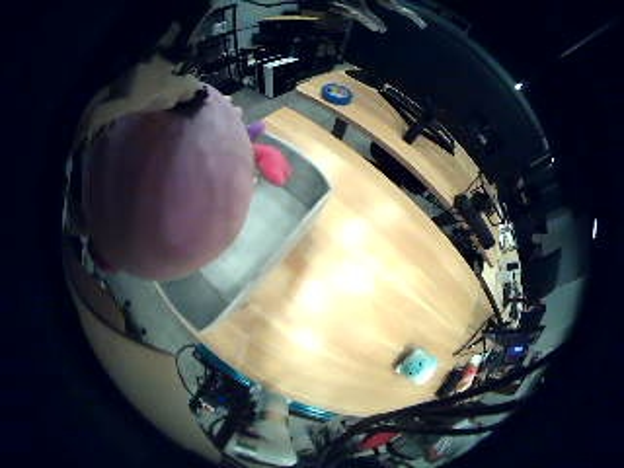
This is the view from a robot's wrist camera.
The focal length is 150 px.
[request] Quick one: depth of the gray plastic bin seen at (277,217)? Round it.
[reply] 14 in
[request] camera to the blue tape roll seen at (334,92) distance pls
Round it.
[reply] 19 in
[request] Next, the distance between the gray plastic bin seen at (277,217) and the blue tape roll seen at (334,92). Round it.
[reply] 21 in
